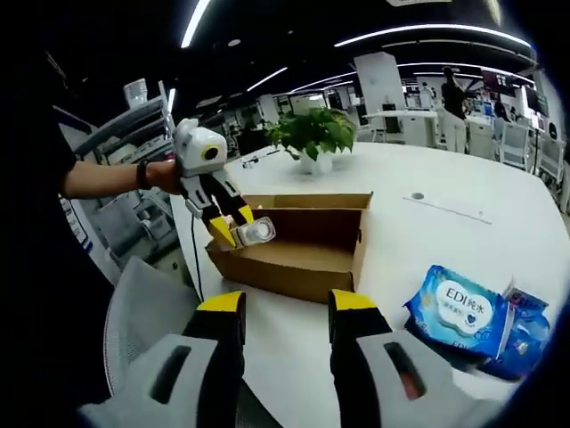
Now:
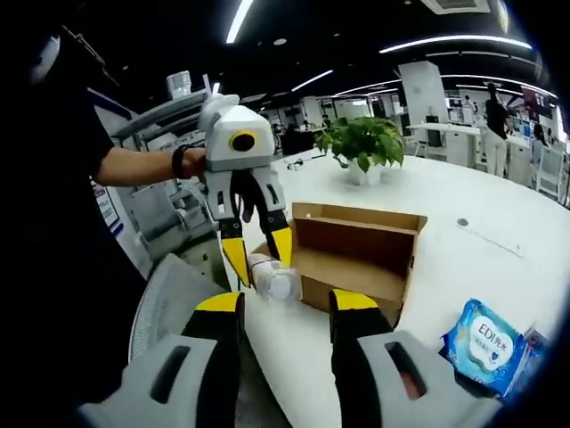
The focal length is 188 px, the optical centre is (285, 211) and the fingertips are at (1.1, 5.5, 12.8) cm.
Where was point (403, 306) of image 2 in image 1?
[354, 276]
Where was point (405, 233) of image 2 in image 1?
[352, 209]
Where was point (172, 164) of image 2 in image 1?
[136, 176]
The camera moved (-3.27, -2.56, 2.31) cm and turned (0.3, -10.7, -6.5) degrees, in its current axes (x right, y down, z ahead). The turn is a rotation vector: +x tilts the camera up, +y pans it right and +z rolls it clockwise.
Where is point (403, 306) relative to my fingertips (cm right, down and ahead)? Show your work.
Match in image 1: (354, 276)
Lens distortion: too large to triangulate
Depth by eye ≈ 18.6 cm
Right of the camera ≈ 15.2 cm
Down from the camera ≈ 12.4 cm
From the fingertips = (right, down, depth) − fingertips = (15.2, 12.4, 18.6) − (1.1, 5.5, 12.8) = (14.1, 6.9, 5.8) cm
If I closed now, would that point be between the fingertips? no
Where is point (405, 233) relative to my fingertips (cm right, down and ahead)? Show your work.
Match in image 1: (352, 209)
Lens distortion: too large to triangulate
Depth by eye ≈ 29.4 cm
Right of the camera ≈ 22.1 cm
Down from the camera ≈ 4.1 cm
From the fingertips = (right, down, depth) − fingertips = (22.1, 4.1, 29.4) − (1.1, 5.5, 12.8) = (21.0, -1.4, 16.6) cm
If I closed now, would that point be between the fingertips? no
